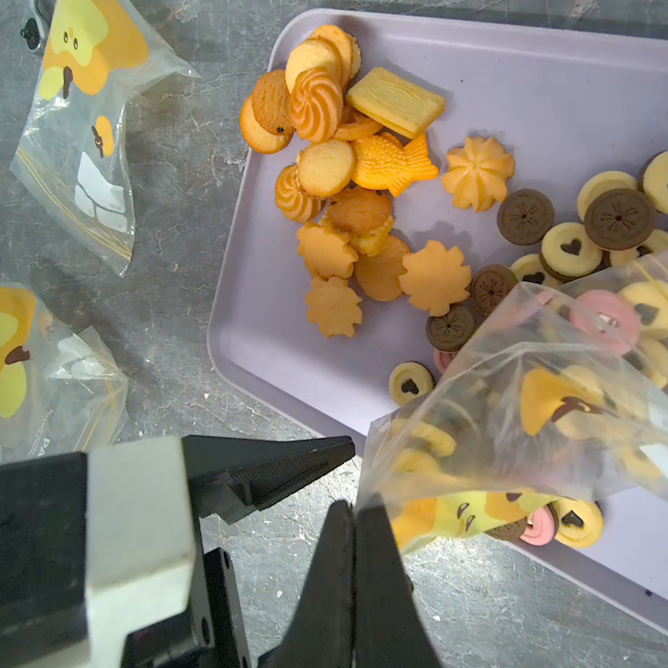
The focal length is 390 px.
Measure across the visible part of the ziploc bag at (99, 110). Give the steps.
Physical size ~ 20.1 cm
Endpoints: (59, 222), (136, 11)
Apparent size = sqrt((136 - 59)**2 + (222 - 11)**2) = 225 px
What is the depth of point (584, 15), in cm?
22.4
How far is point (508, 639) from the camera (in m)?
0.254
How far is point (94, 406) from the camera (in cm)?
34.8
